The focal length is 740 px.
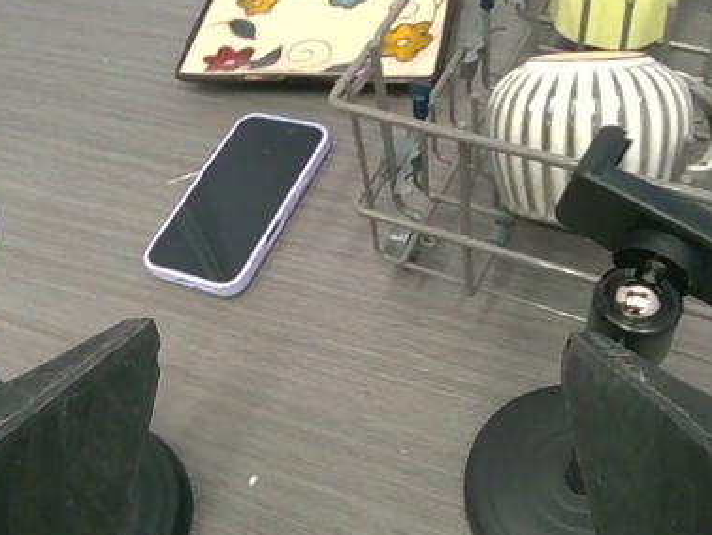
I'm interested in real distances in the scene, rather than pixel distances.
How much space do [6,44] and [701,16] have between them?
0.591 meters

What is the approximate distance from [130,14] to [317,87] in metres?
0.220

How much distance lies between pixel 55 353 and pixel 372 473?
216mm

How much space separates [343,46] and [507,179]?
26.3cm

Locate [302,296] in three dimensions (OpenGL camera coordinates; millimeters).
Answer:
(-33, -18, -459)

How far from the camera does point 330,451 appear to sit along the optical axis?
0.396m

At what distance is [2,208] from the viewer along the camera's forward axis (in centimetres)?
54.4

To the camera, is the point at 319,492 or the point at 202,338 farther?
the point at 202,338

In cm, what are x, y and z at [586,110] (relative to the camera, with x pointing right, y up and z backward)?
(10.5, 7.1, -33.1)

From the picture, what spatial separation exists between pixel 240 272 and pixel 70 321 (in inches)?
4.51

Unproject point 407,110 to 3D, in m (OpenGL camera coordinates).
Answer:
(0.038, 0.116, -0.542)

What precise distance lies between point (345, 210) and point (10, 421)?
40.8 centimetres

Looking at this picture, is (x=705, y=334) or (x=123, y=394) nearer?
(x=123, y=394)

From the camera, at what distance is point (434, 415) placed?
15.76 inches

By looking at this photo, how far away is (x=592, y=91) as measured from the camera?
0.332 meters

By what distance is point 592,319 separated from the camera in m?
0.237

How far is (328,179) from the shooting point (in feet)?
1.687

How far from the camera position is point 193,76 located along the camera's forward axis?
0.575 metres

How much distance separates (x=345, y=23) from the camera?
0.598 m

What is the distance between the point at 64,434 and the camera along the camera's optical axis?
107 millimetres

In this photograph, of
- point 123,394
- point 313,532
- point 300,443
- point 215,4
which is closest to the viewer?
point 123,394

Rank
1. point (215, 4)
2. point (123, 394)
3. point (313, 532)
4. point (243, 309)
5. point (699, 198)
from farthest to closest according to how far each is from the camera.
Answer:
point (215, 4)
point (243, 309)
point (313, 532)
point (699, 198)
point (123, 394)

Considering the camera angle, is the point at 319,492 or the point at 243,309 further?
the point at 243,309
